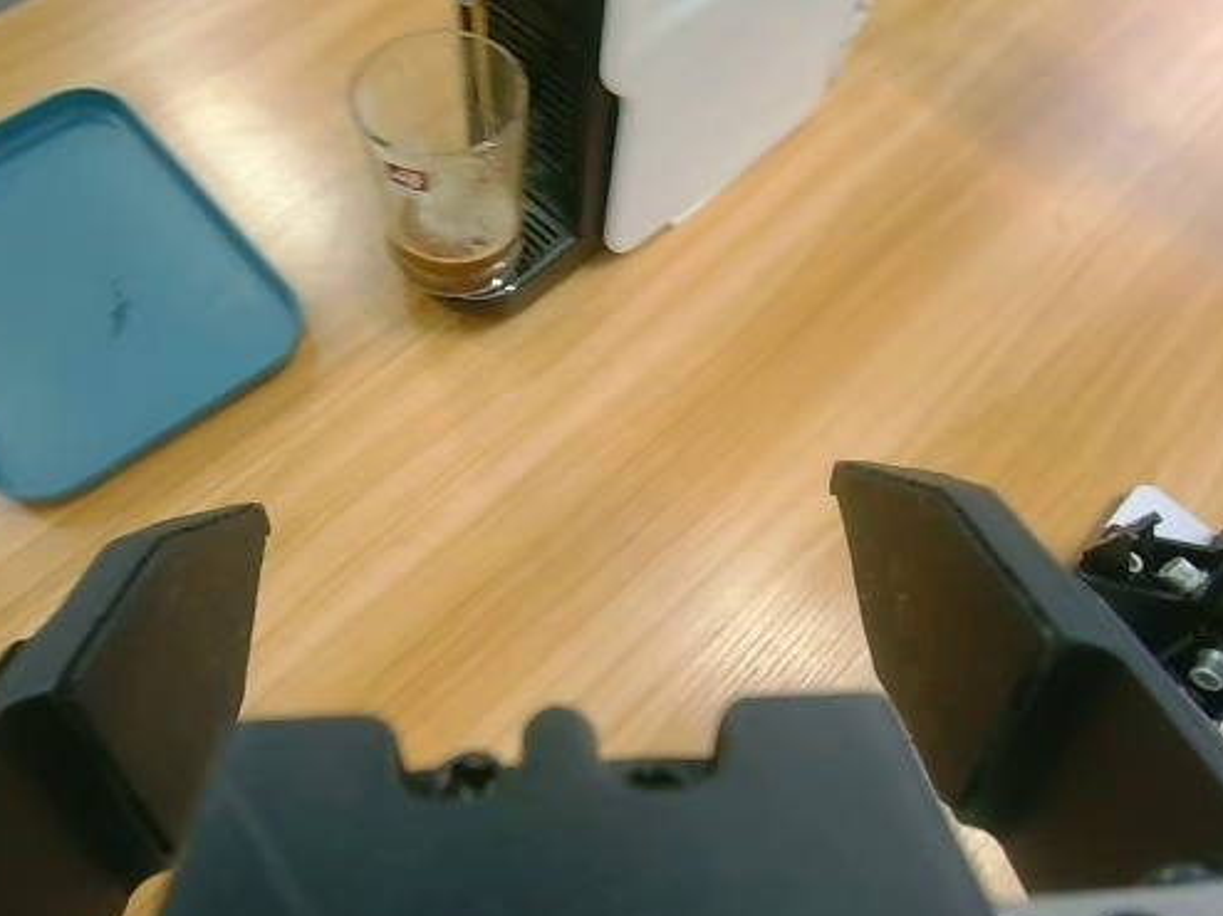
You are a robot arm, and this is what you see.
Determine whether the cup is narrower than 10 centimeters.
Yes.

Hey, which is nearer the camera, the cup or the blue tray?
The cup.

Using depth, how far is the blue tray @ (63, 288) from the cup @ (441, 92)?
Approx. 22.7 centimeters.

